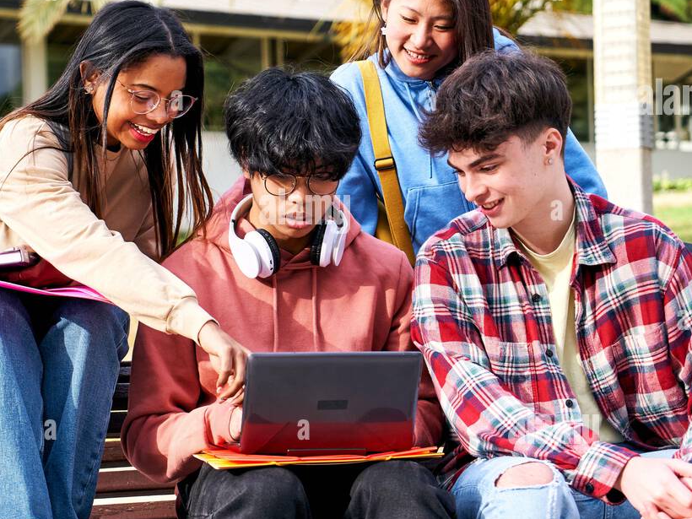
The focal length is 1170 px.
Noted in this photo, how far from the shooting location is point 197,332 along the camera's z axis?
2.80 m

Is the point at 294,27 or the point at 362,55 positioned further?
the point at 294,27

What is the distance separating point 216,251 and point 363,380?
2.35ft

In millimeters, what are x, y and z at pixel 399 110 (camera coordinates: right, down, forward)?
(175, -489, 3831)

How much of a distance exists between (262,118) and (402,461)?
947mm

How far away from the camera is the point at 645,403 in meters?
3.06

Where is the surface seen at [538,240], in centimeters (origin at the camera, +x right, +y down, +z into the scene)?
(52, -5, 315)

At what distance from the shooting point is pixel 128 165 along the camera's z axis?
3.53 metres

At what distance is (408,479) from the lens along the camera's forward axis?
270 cm

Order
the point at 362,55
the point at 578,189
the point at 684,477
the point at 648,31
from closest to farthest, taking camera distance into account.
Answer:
the point at 684,477 < the point at 578,189 < the point at 362,55 < the point at 648,31

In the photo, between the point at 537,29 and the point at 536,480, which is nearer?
the point at 536,480

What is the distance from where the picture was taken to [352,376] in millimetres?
2610

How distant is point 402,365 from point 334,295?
1.75 feet

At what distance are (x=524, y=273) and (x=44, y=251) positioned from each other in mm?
1268

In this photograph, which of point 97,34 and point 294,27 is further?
point 294,27

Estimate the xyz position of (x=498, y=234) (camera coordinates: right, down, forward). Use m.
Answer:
(0.40, -0.07, 3.13)

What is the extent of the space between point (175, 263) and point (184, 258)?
0.03 m

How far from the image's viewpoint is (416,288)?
3.09 meters

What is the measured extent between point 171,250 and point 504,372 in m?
1.10

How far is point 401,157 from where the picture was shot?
3.80 meters

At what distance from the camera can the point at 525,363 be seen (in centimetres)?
304

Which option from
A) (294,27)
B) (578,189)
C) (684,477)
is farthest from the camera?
(294,27)

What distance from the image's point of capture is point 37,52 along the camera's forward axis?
670 inches
